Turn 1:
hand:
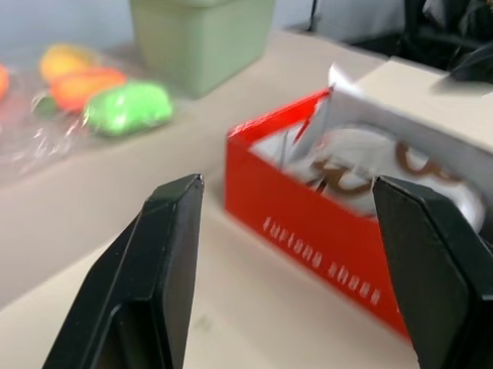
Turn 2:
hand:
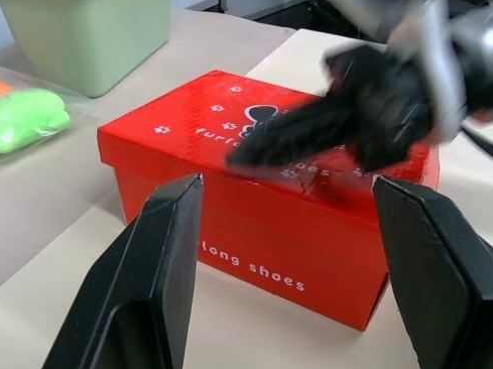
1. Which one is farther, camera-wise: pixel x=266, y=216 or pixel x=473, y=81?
pixel x=266, y=216
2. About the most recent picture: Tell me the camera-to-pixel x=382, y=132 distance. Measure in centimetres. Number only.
18.7
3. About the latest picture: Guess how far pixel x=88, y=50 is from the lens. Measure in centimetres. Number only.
44.6
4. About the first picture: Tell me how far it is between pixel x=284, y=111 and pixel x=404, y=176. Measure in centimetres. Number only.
11.9
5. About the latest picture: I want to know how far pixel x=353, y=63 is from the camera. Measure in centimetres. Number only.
19.8
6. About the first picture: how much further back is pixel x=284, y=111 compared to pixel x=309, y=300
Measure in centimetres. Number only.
7.6
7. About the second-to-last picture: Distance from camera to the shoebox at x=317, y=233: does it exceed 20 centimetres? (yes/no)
Yes
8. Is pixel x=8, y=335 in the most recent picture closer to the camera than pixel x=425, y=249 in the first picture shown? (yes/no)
No
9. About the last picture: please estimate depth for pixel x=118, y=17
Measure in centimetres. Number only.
47.9
